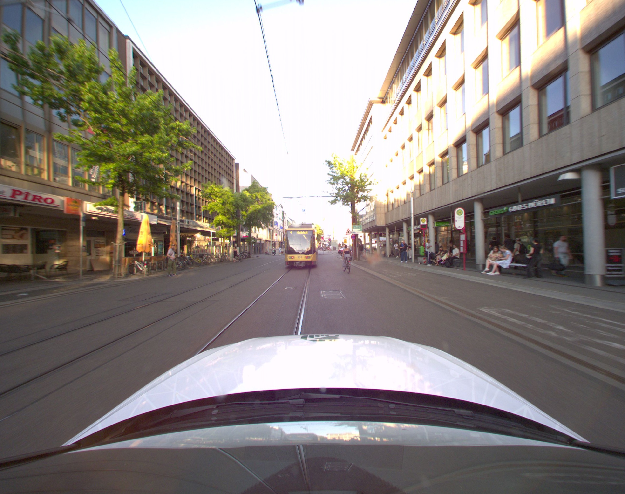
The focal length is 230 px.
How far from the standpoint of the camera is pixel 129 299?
7509mm

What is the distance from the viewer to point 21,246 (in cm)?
1130

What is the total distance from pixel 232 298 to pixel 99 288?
6469 millimetres

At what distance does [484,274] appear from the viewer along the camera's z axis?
409 inches

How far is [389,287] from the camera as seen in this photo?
28.8 feet

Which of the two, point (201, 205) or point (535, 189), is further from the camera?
point (201, 205)

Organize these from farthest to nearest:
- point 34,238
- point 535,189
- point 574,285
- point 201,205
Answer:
point 201,205 → point 34,238 → point 535,189 → point 574,285

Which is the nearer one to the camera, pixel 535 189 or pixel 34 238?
pixel 535 189

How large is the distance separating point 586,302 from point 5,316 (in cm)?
1410

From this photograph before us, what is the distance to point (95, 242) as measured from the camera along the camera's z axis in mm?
15689

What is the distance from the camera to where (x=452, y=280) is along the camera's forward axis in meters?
10.0

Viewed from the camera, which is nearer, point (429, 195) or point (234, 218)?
point (429, 195)

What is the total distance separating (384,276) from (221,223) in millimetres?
20050

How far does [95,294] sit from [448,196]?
1808 centimetres

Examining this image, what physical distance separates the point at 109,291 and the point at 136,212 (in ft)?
36.2

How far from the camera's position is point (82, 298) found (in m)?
7.58

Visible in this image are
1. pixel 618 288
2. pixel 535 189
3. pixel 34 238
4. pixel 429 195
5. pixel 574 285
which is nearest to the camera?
pixel 618 288

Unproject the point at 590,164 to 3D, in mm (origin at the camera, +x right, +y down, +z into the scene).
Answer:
(8702, -2529, 7429)

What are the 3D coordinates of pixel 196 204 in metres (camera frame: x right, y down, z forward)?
(-14.71, -4.94, 28.50)

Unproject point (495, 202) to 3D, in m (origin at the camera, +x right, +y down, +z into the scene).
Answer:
(10.95, -2.59, 14.35)

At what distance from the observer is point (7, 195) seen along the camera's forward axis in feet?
28.6

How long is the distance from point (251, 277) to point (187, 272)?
5.80 metres

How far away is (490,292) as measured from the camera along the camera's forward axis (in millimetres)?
7370
